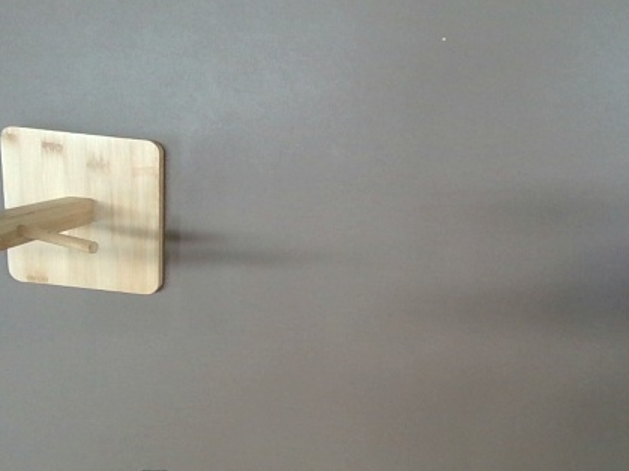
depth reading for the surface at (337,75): 58.8 centimetres
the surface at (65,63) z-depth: 61.9 centimetres
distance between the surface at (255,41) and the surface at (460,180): 24.3 centimetres
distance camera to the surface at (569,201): 57.8 centimetres
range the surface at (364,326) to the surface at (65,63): 40.0 centimetres
